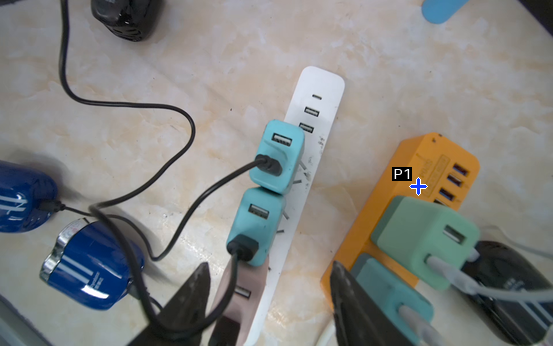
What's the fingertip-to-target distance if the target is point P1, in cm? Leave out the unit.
13.8
